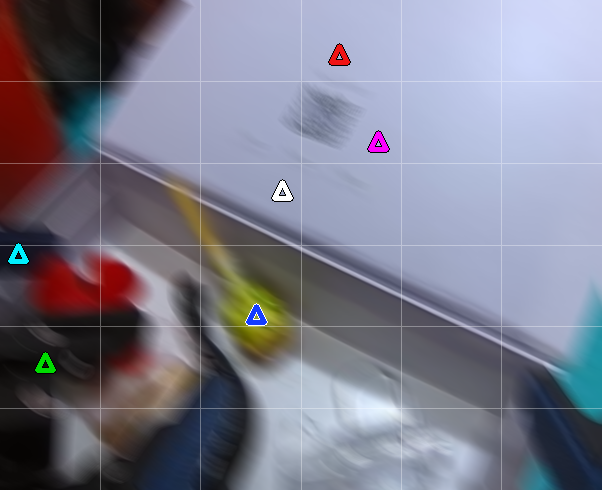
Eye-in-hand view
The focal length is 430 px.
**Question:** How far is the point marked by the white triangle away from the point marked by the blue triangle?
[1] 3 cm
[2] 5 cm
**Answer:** 2

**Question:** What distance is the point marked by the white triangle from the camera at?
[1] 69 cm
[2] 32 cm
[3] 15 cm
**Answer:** 3

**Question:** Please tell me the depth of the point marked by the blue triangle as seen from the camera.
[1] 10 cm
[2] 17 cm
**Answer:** 2

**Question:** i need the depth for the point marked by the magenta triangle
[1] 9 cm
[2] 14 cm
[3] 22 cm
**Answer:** 2

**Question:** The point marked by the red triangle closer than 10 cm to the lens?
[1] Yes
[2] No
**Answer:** 2

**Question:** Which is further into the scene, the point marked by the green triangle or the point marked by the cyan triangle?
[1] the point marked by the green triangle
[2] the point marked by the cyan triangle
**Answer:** 2

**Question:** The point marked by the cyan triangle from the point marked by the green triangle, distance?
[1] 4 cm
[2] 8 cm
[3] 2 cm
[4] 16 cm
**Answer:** 2

